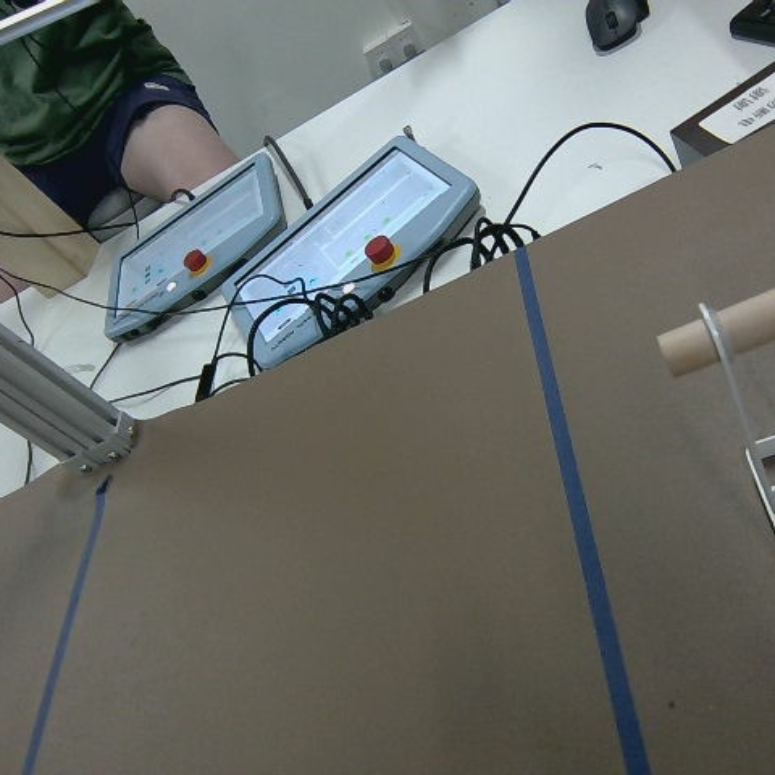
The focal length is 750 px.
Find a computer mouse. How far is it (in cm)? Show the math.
Position in the image: (620, 25)
Opposite edges: (588, 25), (636, 25)
Apparent span = 636 − 588 = 48 px
Physical span ≈ 5.7 cm
Distance from the camera = focal length × physical span / apparent span = 750 × 5.7 / 48 = 89.1 cm
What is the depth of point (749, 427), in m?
0.38
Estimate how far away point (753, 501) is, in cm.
35.5
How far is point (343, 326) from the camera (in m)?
0.70
